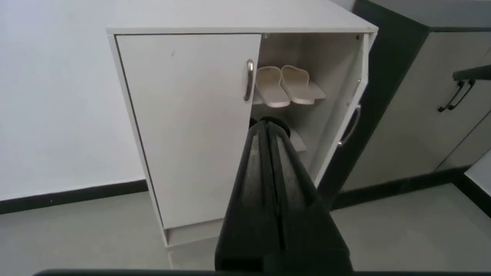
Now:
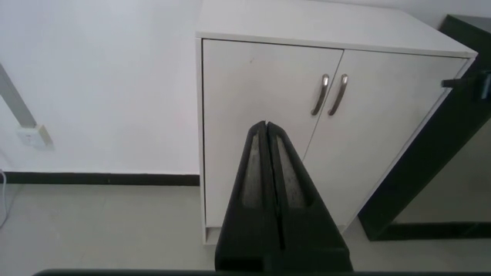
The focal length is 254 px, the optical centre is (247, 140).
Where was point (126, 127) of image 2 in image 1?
[59, 141]
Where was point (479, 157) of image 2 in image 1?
[398, 120]
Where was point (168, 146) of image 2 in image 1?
[112, 154]
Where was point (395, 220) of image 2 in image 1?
[342, 189]
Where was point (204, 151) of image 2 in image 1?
[144, 151]
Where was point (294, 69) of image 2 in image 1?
[217, 58]
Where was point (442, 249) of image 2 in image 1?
[385, 207]
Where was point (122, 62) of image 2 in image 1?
[39, 69]
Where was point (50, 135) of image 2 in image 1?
out of view
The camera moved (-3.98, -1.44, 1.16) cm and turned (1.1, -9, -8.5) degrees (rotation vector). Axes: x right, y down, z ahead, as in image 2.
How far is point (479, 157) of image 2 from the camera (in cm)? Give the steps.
Match in image 1: (398, 120)
Lens distortion: small
Corrected for the turn = (398, 120) rotated by (-1.1, 9, 8.5) degrees = (459, 151)
Shift in x = 459 - 479 = -20 px
Pixels from centre = 459 - 247 = 212 px
Depth = (focal length * move right - pixels from centre * move ahead) / shift = (254 * (-3.98) - 212 * 1.16) / (-20) = (-1010.92 - 245.92) / (-20) = -1256.84 / (-20) = 62.8 cm
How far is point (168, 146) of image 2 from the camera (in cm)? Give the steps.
Match in image 1: (112, 154)
Lens distortion: small
Corrected for the turn = (112, 154) rotated by (-1.1, 9, 8.5) degrees = (159, 142)
Shift in x = 159 - 168 = -9 px, too small to triangulate
Depth by eye ~ 87.3 cm
